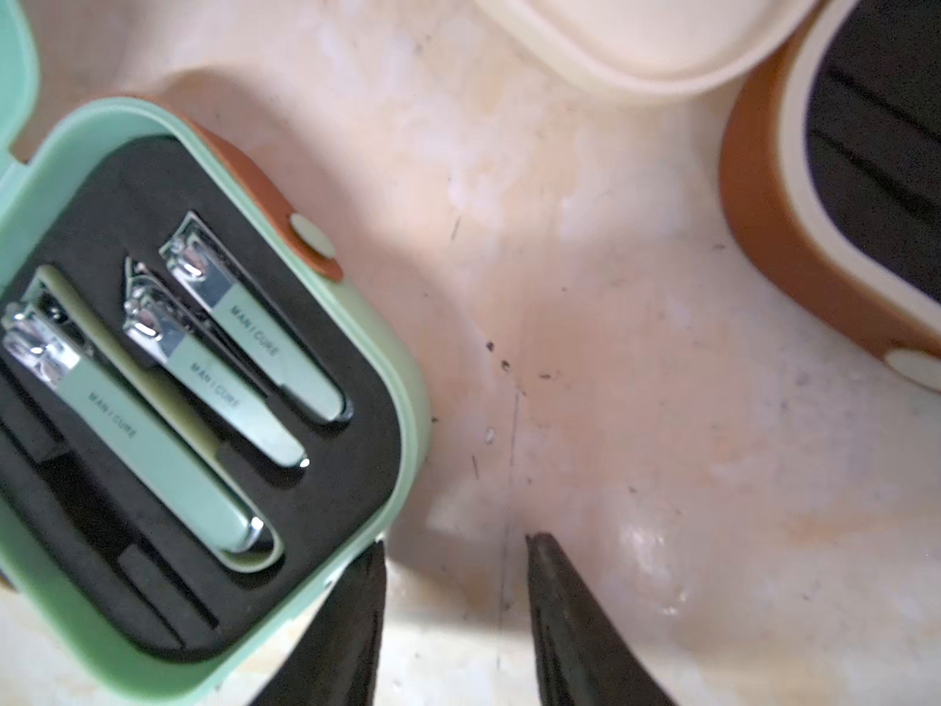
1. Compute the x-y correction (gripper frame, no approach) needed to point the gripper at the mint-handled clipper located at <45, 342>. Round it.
0.10 m to the left, then 0.05 m up
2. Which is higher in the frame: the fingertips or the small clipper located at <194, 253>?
The small clipper located at <194, 253>
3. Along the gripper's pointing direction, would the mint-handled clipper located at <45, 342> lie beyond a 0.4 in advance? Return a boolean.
True
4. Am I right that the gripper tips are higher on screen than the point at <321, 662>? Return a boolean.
True
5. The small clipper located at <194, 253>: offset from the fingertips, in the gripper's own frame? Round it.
0.06 m to the left, then 0.07 m up, then 0.03 m forward
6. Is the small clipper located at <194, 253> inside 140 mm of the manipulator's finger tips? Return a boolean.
True
